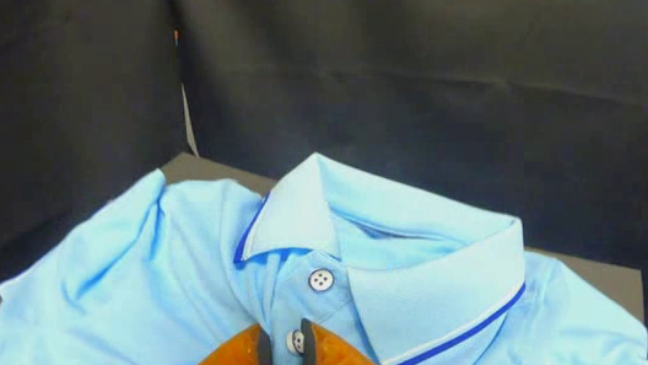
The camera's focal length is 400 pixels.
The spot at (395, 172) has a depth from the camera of 79 cm.
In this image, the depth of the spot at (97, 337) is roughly 17 cm.
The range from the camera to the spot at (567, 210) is 72 cm.
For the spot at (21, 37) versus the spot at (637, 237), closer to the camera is the spot at (21, 37).
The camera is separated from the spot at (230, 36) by 65 cm.
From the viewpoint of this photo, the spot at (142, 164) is 69 cm away.
